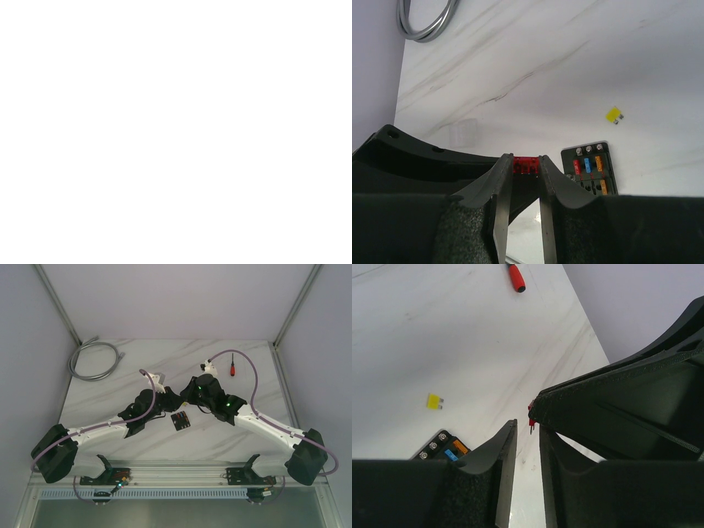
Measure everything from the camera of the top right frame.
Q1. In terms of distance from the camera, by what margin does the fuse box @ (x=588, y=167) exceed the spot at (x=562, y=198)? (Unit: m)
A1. 0.211 metres

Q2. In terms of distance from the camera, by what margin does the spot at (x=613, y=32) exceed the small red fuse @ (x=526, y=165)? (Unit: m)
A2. 0.158 metres

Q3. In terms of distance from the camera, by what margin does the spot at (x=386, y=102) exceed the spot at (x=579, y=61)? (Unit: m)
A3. 0.298 metres

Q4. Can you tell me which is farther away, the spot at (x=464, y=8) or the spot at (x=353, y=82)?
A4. the spot at (x=353, y=82)

